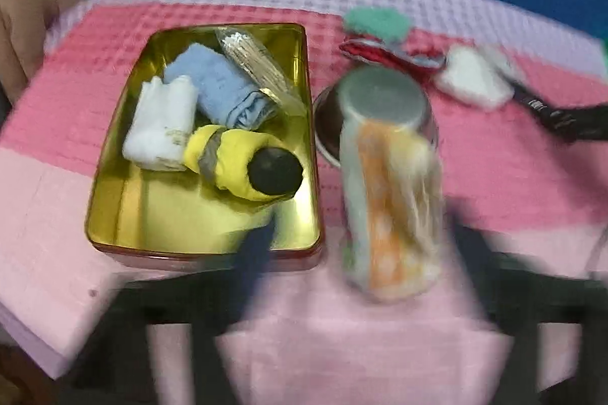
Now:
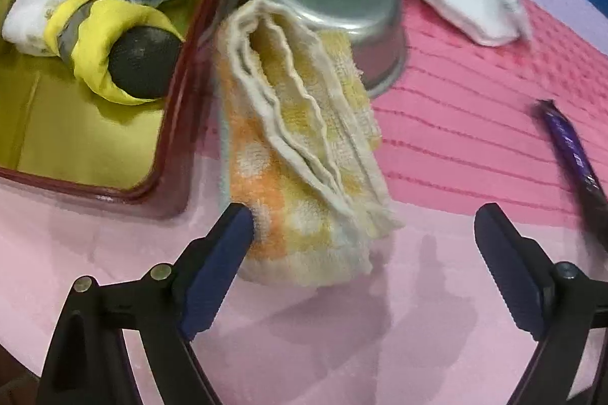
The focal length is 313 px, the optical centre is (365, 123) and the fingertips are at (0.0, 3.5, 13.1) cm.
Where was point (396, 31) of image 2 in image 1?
[429, 121]
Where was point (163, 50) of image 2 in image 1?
[283, 162]
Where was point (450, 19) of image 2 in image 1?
[462, 100]
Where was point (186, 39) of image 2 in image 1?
[304, 153]
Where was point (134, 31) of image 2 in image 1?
[260, 152]
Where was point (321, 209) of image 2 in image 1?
[418, 250]
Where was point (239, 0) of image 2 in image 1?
[318, 116]
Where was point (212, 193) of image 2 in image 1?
[335, 249]
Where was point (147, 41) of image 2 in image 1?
[271, 157]
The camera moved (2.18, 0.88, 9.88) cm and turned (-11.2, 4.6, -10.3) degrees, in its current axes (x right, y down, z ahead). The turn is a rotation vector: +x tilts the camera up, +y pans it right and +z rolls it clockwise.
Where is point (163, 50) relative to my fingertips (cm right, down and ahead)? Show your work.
Match in image 1: (283, 162)
Lens distortion: too large to triangulate
Depth ~ 13.1 cm
Right of the camera ~ -10.2 cm
Down from the camera ~ -3.7 cm
Offset = (right, down, depth) - fingertips = (-10.2, -3.7, 13.1) - (0.0, 3.5, 13.1) = (-10.2, -7.2, 0.0) cm
Between the fingers? no
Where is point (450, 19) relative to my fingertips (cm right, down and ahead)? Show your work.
Match in image 1: (462, 100)
Lens distortion: too large to triangulate
Depth ~ 25.0 cm
Right of the camera ~ 7.3 cm
Down from the camera ~ -8.9 cm
Offset = (right, down, depth) - fingertips = (7.3, -8.9, 25.0) - (0.0, 3.5, 13.1) = (7.3, -12.4, 11.9) cm
Between the fingers? no
